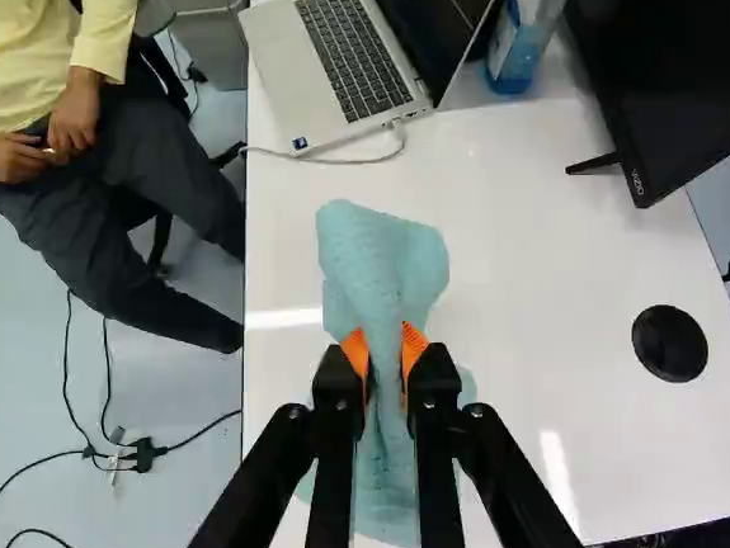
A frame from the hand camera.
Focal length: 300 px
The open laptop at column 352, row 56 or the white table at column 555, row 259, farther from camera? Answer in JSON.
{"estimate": "open laptop"}

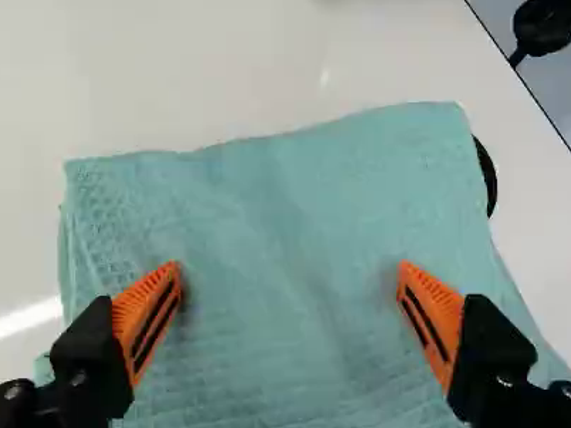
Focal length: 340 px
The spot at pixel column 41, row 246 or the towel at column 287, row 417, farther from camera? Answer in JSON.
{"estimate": "spot at pixel column 41, row 246"}

